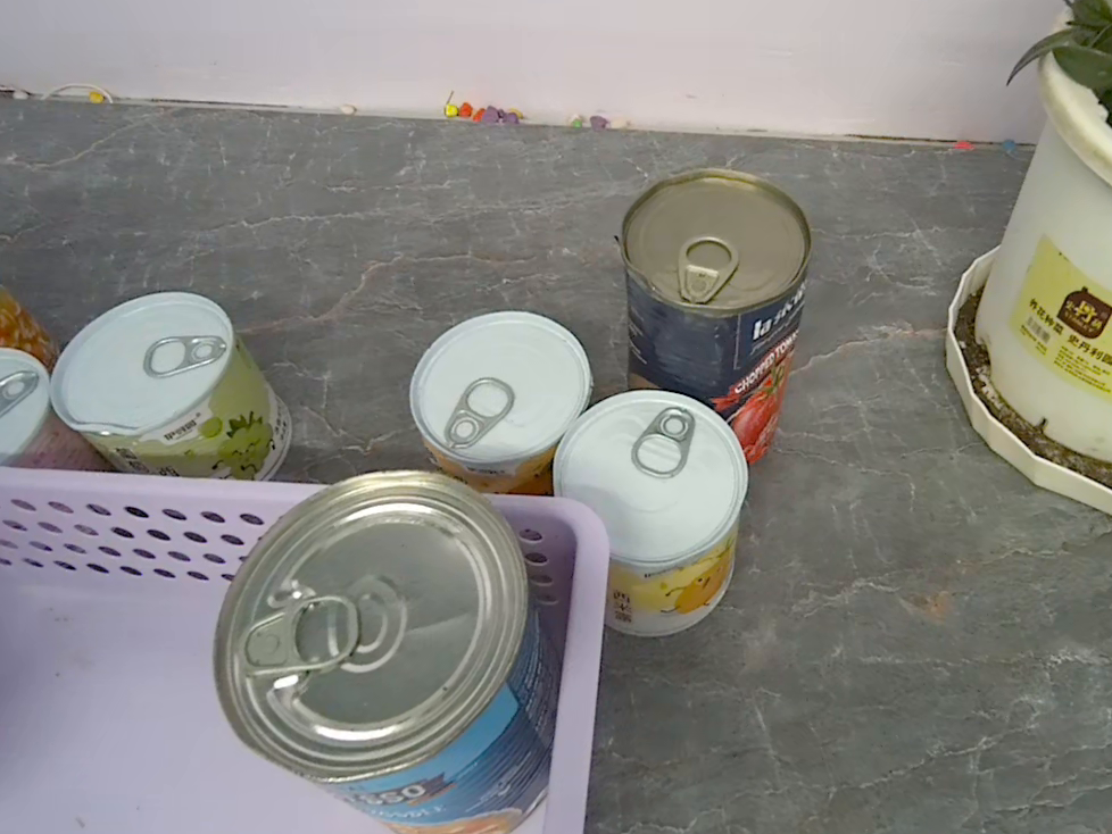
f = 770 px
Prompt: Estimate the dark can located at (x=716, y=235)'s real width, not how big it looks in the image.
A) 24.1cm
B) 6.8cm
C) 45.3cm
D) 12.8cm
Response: B

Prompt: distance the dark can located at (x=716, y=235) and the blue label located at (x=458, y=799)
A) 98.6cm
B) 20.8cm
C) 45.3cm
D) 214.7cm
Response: B

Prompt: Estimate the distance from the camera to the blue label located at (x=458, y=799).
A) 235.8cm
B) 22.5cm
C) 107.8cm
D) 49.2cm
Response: B

